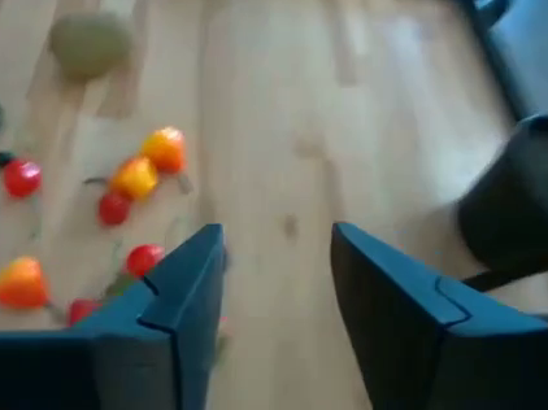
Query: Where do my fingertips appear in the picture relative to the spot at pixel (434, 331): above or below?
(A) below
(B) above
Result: (B) above
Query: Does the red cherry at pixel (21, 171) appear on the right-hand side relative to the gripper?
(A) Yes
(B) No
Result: (B) No
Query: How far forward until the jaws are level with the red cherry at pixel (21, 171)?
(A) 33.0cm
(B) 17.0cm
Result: (B) 17.0cm
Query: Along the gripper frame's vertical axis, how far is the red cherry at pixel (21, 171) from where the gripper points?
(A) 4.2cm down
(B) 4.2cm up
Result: (A) 4.2cm down
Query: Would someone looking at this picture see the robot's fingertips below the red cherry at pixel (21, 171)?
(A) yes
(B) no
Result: (A) yes
